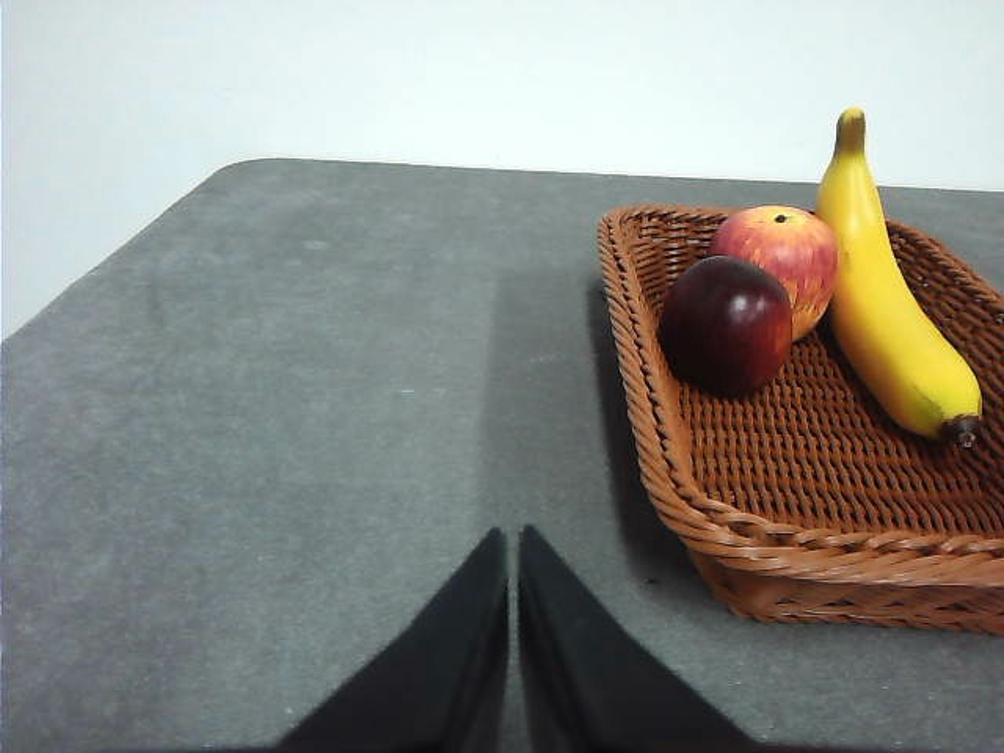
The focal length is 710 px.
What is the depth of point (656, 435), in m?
0.242
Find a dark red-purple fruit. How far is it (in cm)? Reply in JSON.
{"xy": [725, 322], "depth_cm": 32.8}
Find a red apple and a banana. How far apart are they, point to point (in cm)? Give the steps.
Red apple: at (780, 253), depth ~ 36.3 cm
Banana: at (888, 300), depth ~ 36.3 cm
Difference across the image ~ 6.0 cm
Depth difference = 36.3 - 36.3 = 0.0 cm
Distance = sqrt(difference across the image**2 + depth difference**2) = sqrt(6.0**2 + 0.0**2) = 6.0 cm
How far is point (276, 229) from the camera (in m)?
0.541
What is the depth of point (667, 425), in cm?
24.3
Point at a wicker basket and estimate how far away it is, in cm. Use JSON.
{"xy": [659, 455], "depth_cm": 23.3}
